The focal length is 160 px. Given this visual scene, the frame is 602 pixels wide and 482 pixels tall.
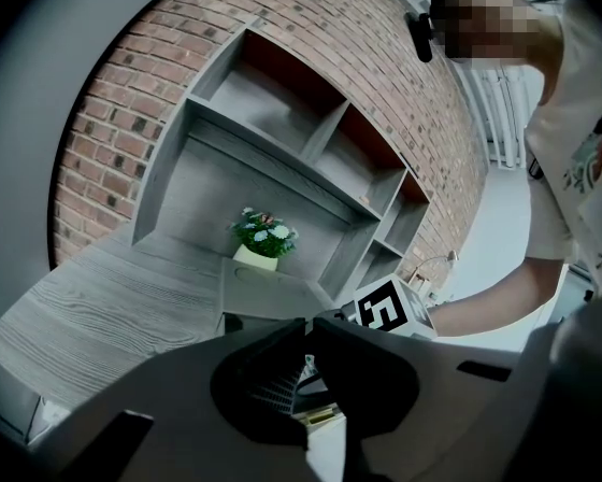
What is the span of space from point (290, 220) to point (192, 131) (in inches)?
14.93

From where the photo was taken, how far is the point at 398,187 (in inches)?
19.06

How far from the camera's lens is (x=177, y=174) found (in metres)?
0.36

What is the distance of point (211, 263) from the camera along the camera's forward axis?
0.41m

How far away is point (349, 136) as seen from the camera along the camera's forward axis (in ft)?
1.59

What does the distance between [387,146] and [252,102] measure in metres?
0.42

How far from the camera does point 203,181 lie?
398 millimetres

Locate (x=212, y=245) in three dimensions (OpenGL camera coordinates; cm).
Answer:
(-27.1, -1.5, -46.7)

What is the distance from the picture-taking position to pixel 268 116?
1.293 ft

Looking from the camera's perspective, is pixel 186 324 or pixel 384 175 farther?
pixel 384 175

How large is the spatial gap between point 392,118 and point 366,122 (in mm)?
331

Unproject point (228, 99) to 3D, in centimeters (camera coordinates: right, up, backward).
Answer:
(-20.1, 38.1, -34.0)

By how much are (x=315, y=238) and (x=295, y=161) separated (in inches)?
11.53

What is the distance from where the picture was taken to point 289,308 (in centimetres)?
31.0

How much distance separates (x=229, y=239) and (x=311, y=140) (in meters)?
0.38

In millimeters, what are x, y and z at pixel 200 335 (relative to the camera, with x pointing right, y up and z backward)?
(-152, -140, -204)

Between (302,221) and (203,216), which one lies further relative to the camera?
(302,221)

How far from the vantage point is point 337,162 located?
0.52 meters

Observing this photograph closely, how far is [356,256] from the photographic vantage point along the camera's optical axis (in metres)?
0.55

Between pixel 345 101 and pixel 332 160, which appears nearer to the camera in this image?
pixel 345 101

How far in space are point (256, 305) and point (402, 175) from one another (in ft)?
1.90

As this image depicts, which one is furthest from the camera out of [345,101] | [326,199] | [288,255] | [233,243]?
[288,255]

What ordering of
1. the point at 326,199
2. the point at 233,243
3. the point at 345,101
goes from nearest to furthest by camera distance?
the point at 345,101 → the point at 233,243 → the point at 326,199
